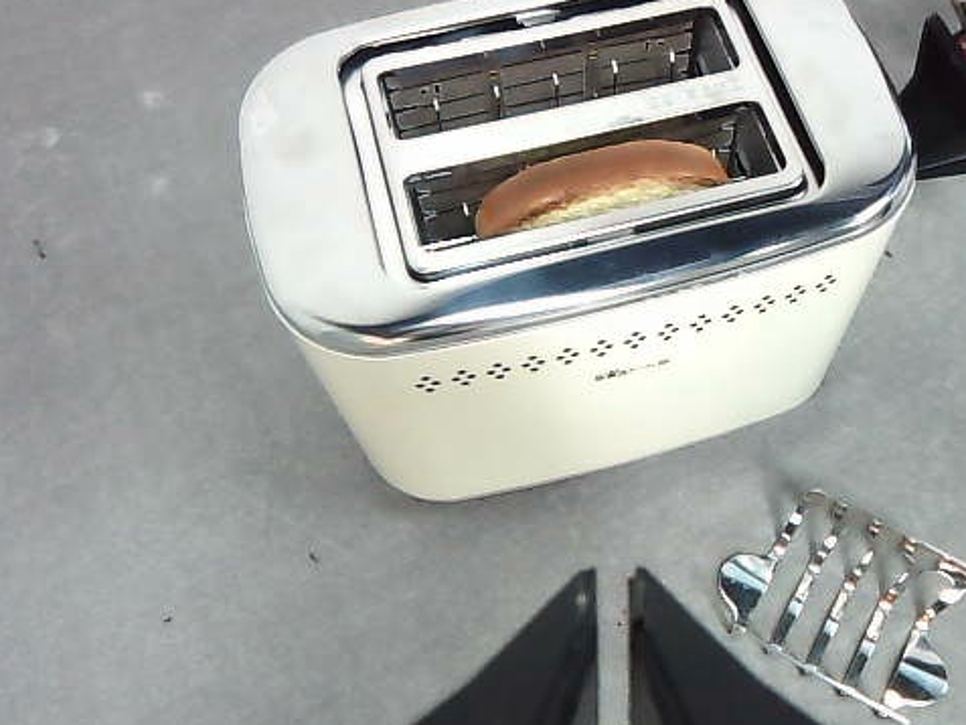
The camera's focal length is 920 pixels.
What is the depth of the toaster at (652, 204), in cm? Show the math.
True size ≈ 23.8 cm
Endpoints: (269, 296), (909, 143)
Size in the image = √((909 - 269)² + (296 - 143)²) = 658 px
Distance = focal length × true size / size in the image = 920 × 23.8 / 658 = 33.3 cm
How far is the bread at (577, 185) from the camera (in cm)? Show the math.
True size ≈ 8.9 cm
Endpoints: (479, 209), (709, 153)
Size in the image = √((709 - 479)² + (209 - 153)²) = 237 px
Distance = focal length × true size / size in the image = 920 × 8.9 / 237 = 34.5 cm
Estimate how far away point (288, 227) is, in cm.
31.8
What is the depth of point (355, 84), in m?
0.347
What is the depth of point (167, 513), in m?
0.476
